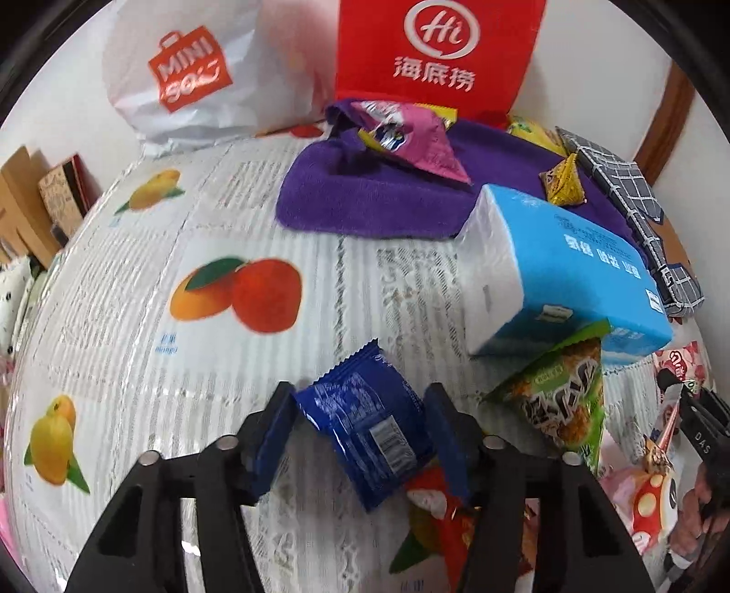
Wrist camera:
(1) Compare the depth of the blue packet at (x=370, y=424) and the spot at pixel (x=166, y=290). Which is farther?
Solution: spot at pixel (x=166, y=290)
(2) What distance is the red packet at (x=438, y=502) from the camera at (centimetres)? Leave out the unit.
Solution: 9
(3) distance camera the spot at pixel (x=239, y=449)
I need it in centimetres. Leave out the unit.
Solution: 7
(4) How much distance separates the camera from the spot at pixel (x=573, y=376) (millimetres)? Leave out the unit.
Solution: 88
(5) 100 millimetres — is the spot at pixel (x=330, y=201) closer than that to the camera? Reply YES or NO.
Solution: NO
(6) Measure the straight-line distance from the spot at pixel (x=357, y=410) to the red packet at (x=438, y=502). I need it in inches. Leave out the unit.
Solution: 2
